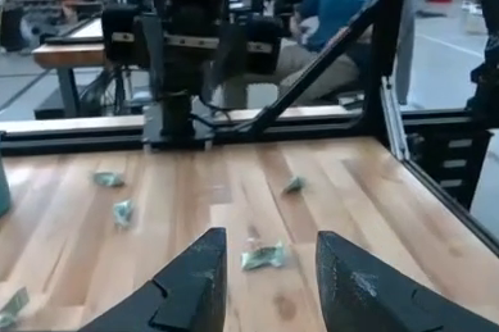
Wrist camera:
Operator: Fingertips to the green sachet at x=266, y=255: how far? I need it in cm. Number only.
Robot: 36.5
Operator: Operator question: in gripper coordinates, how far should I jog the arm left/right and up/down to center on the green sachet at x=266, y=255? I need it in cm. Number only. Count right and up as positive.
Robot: [1.9, -18.4]
